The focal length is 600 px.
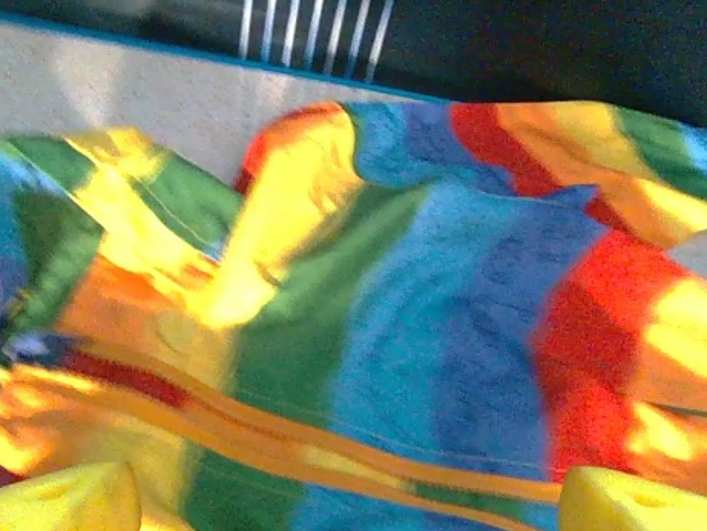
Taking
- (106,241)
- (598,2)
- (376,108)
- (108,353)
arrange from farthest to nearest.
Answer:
(598,2)
(376,108)
(106,241)
(108,353)

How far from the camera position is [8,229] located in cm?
28.0

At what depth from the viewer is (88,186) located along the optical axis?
28.4cm

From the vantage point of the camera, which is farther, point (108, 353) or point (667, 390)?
point (667, 390)

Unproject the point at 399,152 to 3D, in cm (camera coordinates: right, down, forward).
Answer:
(3.4, -8.3, 44.4)

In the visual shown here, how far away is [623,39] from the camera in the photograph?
0.513 m

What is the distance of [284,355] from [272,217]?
0.247 feet

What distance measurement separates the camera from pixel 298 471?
25.6 centimetres

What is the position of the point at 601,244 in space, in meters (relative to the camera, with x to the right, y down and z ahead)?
(0.154, -0.013, 0.374)

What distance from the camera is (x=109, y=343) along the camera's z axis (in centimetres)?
26.8

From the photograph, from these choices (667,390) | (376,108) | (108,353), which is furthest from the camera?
(376,108)

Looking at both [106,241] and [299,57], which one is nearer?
[106,241]

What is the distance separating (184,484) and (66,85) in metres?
0.311

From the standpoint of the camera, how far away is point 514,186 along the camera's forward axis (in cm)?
43.7

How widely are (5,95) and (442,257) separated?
1.012 feet

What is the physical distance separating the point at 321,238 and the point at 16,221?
0.155m

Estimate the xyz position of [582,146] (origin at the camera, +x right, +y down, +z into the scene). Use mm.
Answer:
(194, -101, 513)

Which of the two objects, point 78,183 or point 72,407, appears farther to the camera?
point 78,183

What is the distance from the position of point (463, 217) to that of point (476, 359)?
9.3 cm

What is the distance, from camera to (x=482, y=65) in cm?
52.5

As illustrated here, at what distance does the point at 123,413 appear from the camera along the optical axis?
0.242 m

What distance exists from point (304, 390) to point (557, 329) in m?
0.160

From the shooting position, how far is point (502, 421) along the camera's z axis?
0.292 m
